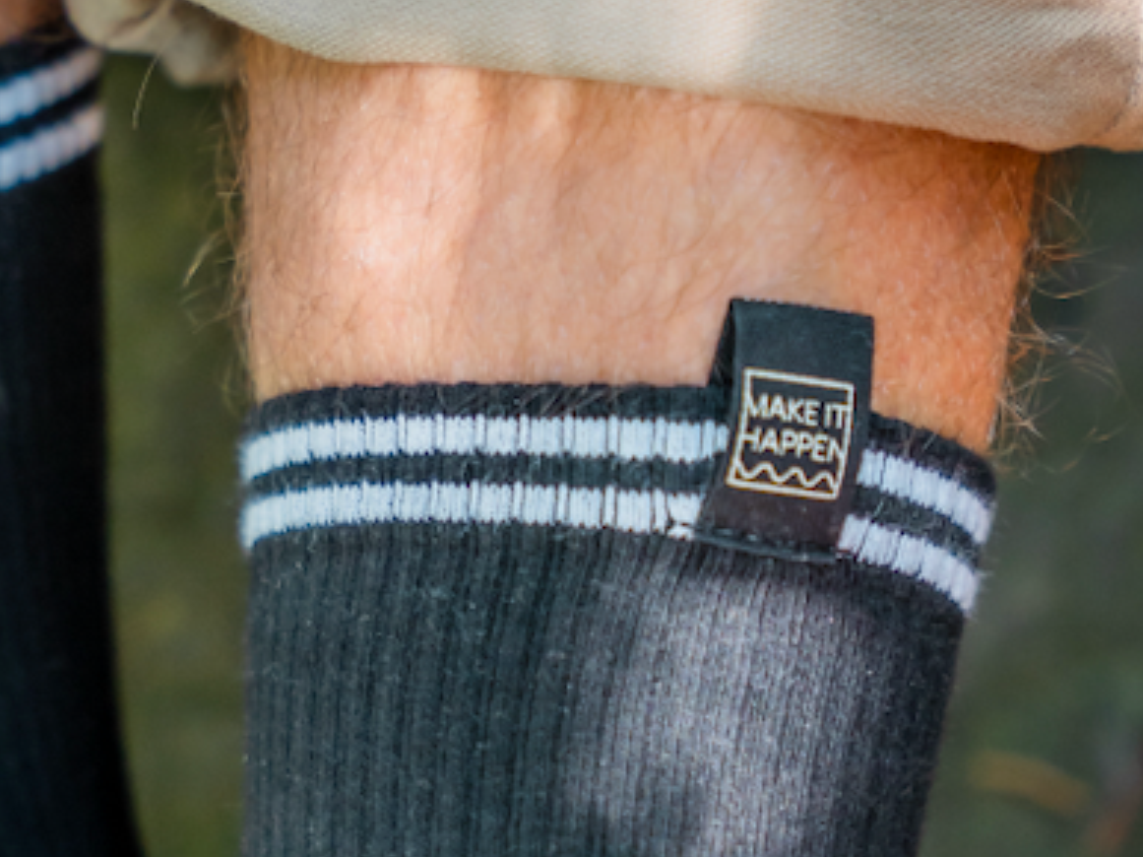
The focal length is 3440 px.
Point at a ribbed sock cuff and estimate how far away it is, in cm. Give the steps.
Location: (586, 474)
Edge pixels: (240, 450), (990, 506)
Size in pixels = √((990 − 240)² + (506 − 450)²) = 752 px
Physical size ≈ 9.6 cm
Depth = focal length × physical size / size in pixels = 3440 × 9.6 / 752 = 43.9 cm
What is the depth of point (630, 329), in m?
0.435
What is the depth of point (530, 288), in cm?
43.9
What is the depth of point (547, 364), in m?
0.440
